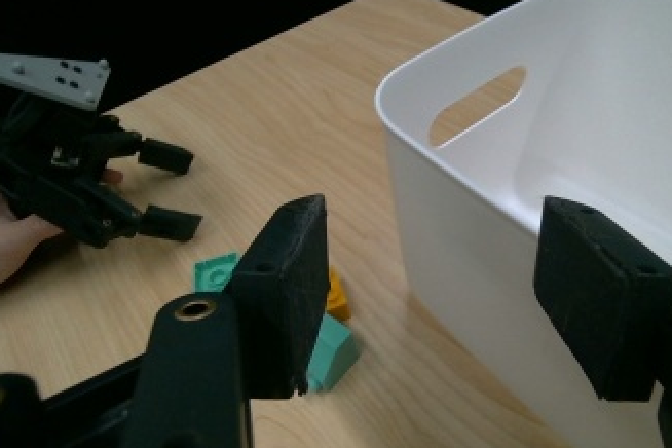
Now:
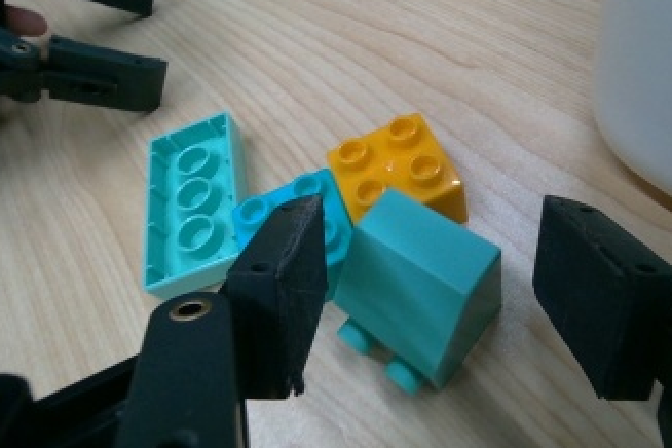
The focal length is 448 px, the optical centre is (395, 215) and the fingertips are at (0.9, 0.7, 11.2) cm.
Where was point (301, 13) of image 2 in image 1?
[278, 189]
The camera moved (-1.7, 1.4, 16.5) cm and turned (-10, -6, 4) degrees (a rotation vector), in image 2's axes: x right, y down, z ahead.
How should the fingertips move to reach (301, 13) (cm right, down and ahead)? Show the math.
Match in image 1: (278, 189)
Lens distortion: small
Corrected for the turn = (278, 189) rotated by (10, 6, -4) degrees = (321, 117)
Disparity in y = 117 − 13 = 104 px
Pixels from centre = 117 − 215 = -98 px
Depth = (focal length × move down − pixels from centre × move ahead) ÷ disparity = (448 × 1.4 − (-98) × 16.5) ÷ 104 = (627.2 − (-1617)) ÷ 104 = 2244.2 ÷ 104 = 21.6 cm
Right of the camera = (x − centre x) × depth ÷ focal length = (301 − 395) × 21.6 ÷ 448 = -4.5 cm
Down from the camera = (y − centre y) × depth ÷ focal length = (13 − 215) × 21.6 ÷ 448 = -9.7 cm
Offset = (right, down, depth) − fingertips = (-4.5, -9.7, 21.6) − (0.9, 0.7, 11.2) = (-5.4, -10.4, 10.4) cm
Would the fingertips close on that exact spot? no
